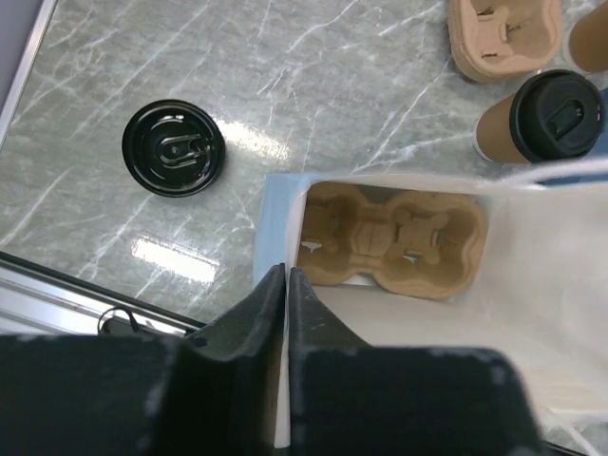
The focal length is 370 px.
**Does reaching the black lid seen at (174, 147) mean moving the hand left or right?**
Left.

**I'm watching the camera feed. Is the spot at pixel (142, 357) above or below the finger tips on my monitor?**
Below.

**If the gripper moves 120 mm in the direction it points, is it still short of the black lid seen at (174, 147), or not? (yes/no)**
Yes.

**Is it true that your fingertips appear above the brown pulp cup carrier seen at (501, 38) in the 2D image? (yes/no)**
No.

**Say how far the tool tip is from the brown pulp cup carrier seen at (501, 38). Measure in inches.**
15.9 in.

